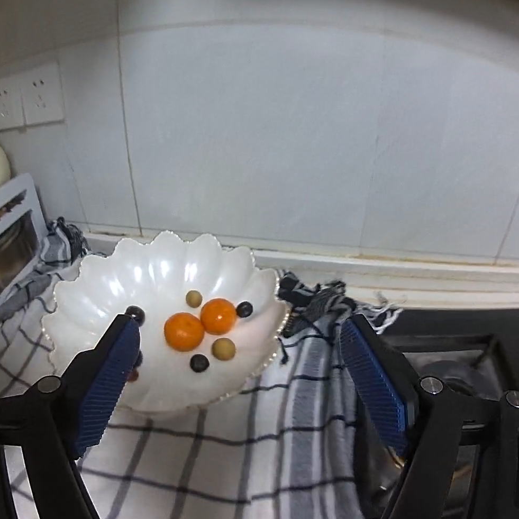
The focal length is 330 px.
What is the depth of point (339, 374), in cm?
30.0
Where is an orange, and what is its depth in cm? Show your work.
Position in the image: (183, 328)
Edge pixels: (184, 312), (184, 351)
Apparent size = 351 − 312 = 39 px
Actual size ≈ 4.5 cm
Distance from the camera = focal length × actual size ÷ apparent size = 330 × 4.5 ÷ 39 = 38.1 cm
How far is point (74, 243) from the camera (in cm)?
49.7
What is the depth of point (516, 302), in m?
0.404
